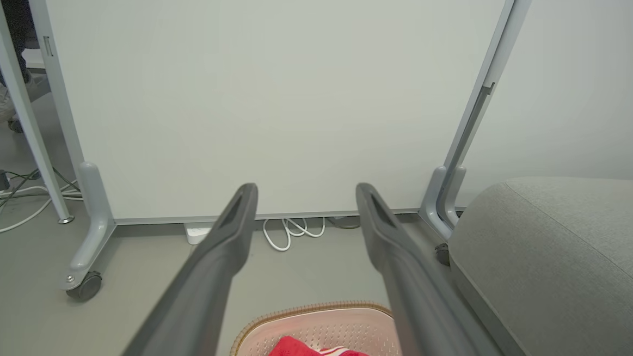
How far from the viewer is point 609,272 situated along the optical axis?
360 millimetres

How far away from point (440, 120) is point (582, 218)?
1.305 ft

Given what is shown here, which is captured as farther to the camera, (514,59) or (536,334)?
(514,59)

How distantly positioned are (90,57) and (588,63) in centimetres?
128.1

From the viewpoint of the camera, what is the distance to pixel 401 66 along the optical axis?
0.636 meters

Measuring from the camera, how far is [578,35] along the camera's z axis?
0.686 metres

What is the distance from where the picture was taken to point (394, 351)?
45.5 cm

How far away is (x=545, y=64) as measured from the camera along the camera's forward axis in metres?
0.714

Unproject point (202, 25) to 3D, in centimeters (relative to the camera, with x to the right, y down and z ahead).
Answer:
(-22.5, -30.0, 50.8)

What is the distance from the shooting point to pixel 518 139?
83.8 centimetres

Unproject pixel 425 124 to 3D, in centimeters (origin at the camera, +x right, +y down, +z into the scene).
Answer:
(30.5, -14.9, 73.8)

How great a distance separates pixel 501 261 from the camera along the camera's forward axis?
0.519 metres

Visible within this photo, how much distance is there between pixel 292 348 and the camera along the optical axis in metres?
0.420

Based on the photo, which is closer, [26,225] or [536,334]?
[536,334]

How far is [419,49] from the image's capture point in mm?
624

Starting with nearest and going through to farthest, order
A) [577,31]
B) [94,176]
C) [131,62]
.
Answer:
[131,62] < [94,176] < [577,31]

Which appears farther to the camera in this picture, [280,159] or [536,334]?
[280,159]

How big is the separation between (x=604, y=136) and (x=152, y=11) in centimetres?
144.1

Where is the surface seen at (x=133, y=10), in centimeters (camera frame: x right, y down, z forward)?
(-34.2, -31.3, 47.2)

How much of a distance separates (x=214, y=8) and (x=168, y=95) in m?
0.203

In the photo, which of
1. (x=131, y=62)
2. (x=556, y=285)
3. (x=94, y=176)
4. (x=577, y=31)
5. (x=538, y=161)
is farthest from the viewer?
(x=538, y=161)

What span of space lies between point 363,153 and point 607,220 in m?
0.501

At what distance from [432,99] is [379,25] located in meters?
0.246
